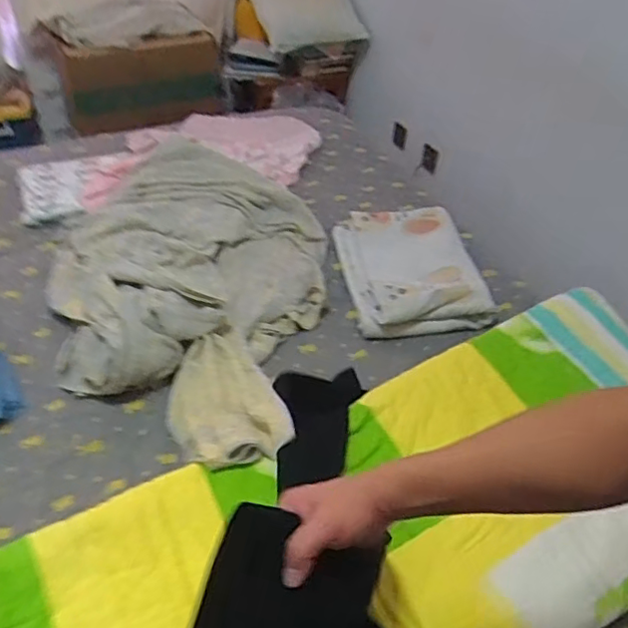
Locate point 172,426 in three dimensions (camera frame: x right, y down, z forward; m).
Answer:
(-0.270, 0.215, 1.123)

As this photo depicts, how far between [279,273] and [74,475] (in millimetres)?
662

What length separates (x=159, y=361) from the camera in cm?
117.6

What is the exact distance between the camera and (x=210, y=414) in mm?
1107

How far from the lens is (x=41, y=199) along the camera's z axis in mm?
1698

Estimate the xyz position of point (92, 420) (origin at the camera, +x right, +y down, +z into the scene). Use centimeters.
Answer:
(-42.8, 20.5, 113.3)

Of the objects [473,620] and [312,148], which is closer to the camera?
[473,620]

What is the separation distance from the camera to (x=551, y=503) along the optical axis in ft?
1.66

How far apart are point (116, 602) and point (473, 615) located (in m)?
0.48

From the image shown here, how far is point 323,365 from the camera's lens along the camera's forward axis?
1290 mm

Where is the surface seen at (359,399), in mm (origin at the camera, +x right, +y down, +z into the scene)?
(84, 158, 1091)

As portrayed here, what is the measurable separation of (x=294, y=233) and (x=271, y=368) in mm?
513

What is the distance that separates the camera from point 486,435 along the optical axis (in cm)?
51.0

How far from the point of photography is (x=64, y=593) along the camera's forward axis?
78.9 centimetres

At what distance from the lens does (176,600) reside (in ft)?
2.58

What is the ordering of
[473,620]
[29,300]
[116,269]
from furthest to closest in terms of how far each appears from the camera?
1. [29,300]
2. [116,269]
3. [473,620]

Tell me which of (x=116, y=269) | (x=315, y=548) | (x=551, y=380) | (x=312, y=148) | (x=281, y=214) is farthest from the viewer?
(x=312, y=148)

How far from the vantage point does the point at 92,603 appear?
78.2 centimetres

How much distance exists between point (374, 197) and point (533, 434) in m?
1.40

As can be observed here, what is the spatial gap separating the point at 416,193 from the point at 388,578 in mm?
1256

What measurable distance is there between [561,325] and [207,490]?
2.598 ft

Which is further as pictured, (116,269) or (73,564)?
(116,269)

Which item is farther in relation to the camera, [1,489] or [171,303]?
[171,303]
